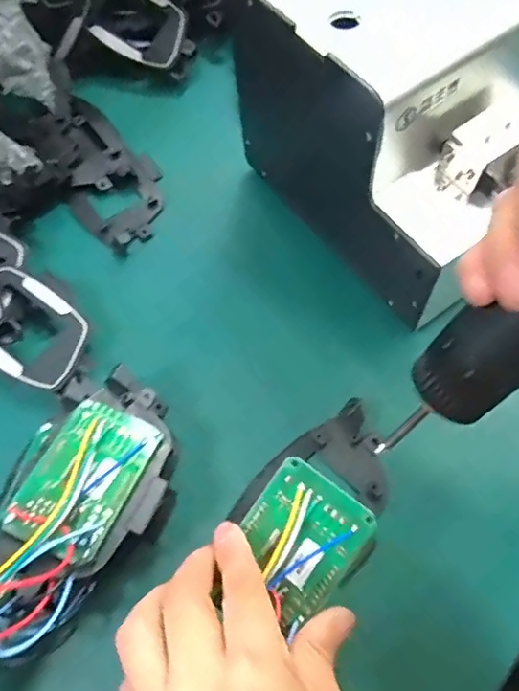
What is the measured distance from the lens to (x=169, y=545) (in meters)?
0.307

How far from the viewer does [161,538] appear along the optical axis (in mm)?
307

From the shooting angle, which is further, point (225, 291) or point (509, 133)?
point (225, 291)

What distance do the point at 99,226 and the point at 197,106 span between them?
0.442 ft

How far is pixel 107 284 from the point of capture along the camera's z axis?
0.377m

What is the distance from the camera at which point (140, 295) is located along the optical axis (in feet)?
1.219

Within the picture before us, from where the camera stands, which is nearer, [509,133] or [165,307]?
[509,133]

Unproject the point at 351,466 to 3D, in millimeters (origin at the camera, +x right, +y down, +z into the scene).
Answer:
(52, 68, 313)

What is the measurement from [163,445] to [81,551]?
0.219 ft

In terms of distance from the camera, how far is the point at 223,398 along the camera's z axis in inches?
13.43

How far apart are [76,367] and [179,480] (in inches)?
3.72

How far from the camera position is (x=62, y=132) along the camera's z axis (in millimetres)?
414

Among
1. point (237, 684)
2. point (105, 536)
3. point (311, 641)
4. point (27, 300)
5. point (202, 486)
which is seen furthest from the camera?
point (27, 300)

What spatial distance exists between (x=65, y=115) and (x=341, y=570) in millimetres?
383

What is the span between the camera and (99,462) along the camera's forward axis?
0.935ft

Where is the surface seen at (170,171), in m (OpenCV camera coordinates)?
(-0.067, -0.132, 0.414)

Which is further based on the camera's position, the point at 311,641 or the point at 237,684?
the point at 311,641

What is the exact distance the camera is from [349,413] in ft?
1.045

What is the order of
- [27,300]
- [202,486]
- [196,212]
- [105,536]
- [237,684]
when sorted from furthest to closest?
[196,212] → [27,300] → [202,486] → [105,536] → [237,684]

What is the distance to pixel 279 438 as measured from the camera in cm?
33.1

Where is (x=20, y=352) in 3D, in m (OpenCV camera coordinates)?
(-0.152, 0.005, 0.349)

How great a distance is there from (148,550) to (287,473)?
0.100m

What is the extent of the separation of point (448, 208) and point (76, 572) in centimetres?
26.4
